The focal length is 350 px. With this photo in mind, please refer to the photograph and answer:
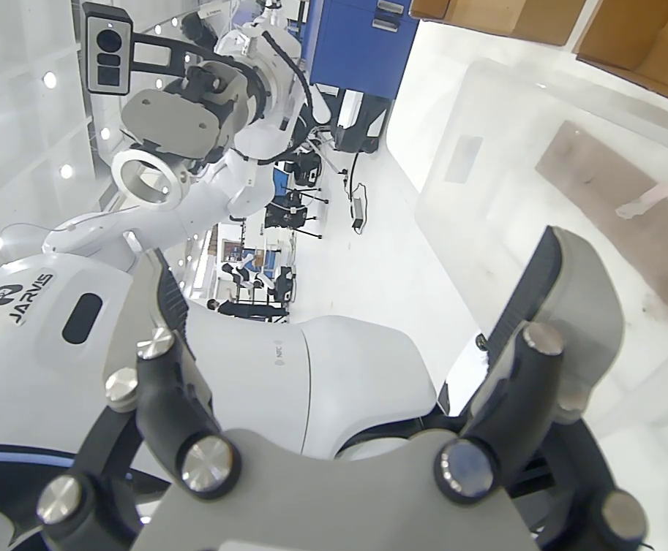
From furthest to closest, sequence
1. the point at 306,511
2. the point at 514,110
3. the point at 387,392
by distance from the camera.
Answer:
the point at 387,392, the point at 514,110, the point at 306,511

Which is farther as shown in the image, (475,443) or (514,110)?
(514,110)

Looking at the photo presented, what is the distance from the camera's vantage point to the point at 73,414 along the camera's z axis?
1.054 ft

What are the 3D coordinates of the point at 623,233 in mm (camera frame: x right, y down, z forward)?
(248, -36, 287)

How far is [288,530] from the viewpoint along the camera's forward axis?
0.06 m

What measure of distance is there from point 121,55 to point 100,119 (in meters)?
6.24

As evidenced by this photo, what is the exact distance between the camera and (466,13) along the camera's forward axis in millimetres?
478

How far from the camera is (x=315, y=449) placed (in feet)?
1.51

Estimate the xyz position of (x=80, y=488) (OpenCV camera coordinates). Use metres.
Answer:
(-0.049, 0.042, 0.070)

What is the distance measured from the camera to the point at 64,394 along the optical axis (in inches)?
12.68

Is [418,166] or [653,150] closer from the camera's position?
[653,150]

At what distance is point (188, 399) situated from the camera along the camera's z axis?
7.9 cm

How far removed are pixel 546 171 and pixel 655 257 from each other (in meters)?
0.14

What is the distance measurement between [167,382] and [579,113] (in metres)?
0.41

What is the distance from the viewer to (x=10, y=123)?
358.3 centimetres

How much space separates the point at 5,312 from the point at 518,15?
58.1cm

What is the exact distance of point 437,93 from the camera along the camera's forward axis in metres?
0.56

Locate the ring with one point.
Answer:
(150, 204)
